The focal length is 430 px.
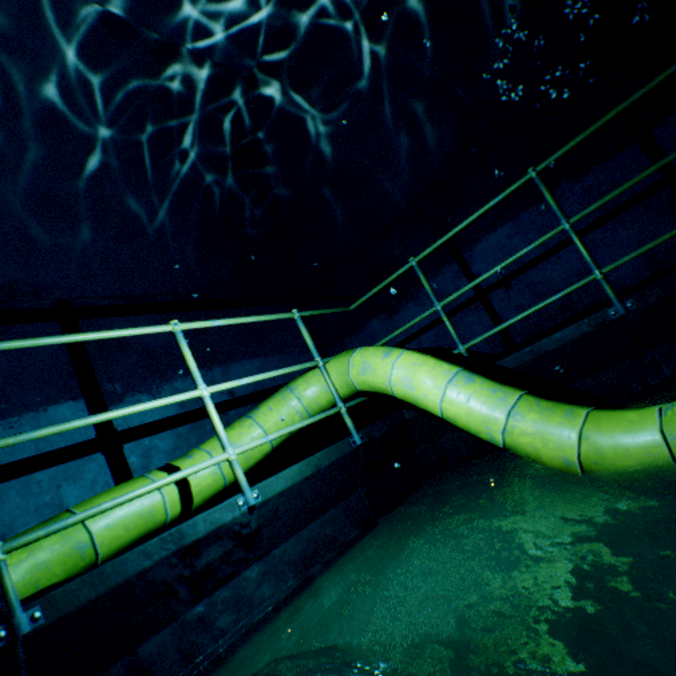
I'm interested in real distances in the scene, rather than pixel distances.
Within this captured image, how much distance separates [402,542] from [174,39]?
15.5 ft

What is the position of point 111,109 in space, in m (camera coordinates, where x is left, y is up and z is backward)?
(2.06, 2.08, -4.01)

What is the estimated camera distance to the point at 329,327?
662cm

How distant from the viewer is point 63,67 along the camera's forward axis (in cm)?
359

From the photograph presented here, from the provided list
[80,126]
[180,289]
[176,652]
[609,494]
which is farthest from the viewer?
[180,289]

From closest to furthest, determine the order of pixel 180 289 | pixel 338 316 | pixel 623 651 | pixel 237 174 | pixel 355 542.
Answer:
pixel 623 651 < pixel 355 542 < pixel 180 289 < pixel 237 174 < pixel 338 316

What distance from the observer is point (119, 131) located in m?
4.15

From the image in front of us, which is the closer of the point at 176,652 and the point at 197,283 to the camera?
the point at 176,652

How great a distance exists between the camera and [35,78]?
138 inches

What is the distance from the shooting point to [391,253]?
5.82 metres

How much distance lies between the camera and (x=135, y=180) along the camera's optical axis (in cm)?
442

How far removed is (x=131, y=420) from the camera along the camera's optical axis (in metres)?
3.88

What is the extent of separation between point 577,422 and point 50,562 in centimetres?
312

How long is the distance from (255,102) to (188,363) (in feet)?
11.4

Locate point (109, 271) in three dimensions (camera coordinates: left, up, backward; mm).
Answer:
(2247, 650, -4265)

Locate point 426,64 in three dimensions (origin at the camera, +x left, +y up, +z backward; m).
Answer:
(-0.96, 2.94, -4.70)

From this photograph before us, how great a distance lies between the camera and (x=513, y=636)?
170 centimetres

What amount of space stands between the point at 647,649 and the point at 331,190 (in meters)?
5.52

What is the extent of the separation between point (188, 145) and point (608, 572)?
5.05 meters

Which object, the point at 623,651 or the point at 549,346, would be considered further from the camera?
the point at 549,346

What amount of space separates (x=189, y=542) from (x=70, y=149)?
3.56m

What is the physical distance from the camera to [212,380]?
4.68 metres
